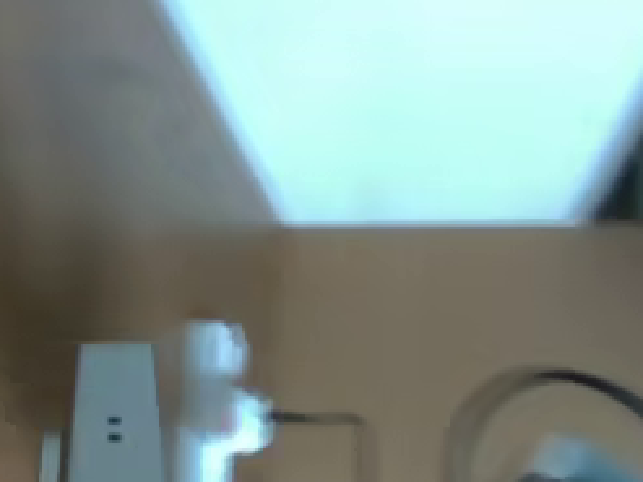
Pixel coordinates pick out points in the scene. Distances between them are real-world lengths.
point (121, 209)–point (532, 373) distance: 69.2 cm
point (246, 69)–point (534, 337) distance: 54.8 cm
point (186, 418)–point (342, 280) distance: 49.6 cm
